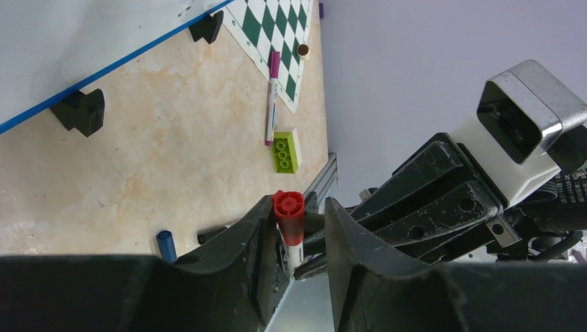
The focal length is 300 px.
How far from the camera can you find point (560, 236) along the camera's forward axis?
0.823ft

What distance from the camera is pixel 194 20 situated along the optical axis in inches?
10.02

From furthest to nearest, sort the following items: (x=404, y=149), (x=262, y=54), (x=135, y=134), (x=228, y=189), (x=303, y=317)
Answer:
1. (x=404, y=149)
2. (x=303, y=317)
3. (x=262, y=54)
4. (x=228, y=189)
5. (x=135, y=134)

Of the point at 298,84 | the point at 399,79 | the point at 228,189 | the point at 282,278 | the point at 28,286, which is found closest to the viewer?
the point at 28,286

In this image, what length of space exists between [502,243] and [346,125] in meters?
0.63

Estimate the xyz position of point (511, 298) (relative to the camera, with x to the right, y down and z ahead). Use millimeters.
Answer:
(25, 15, 34)

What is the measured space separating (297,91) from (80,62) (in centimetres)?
42.0

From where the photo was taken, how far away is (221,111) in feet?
1.10

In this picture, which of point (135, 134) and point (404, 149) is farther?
point (404, 149)

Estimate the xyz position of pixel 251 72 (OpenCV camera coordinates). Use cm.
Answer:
(-6.2, -12.3, 39.5)

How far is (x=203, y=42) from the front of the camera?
0.30 meters

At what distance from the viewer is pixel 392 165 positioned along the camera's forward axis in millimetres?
786

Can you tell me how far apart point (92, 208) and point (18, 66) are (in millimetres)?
109

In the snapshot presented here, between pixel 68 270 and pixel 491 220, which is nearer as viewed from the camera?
pixel 68 270

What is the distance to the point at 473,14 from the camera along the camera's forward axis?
604mm

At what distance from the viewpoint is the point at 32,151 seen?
168 mm

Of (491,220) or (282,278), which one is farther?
(282,278)

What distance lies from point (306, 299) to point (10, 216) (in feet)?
1.86

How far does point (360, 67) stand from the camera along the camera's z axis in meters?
0.72

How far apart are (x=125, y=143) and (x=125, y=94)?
1.45 inches

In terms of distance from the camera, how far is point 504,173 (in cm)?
17.8

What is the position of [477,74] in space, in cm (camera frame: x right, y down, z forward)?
(38.8, -19.8, 64.0)
